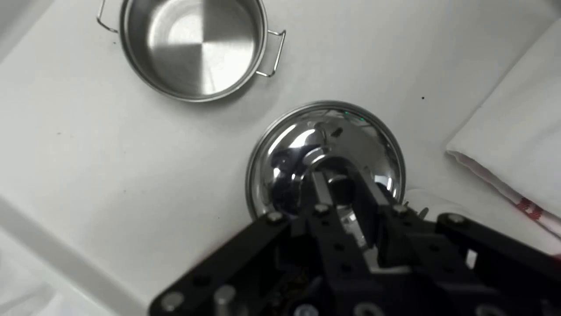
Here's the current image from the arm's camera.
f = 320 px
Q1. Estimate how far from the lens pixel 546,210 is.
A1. 27.1 cm

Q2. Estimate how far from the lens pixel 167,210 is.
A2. 26.8 cm

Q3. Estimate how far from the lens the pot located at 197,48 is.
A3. 25.7 cm

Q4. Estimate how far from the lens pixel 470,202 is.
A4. 28.6 cm

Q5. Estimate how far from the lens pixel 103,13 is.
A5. 25.4 cm

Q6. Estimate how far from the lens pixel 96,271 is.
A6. 26.7 cm

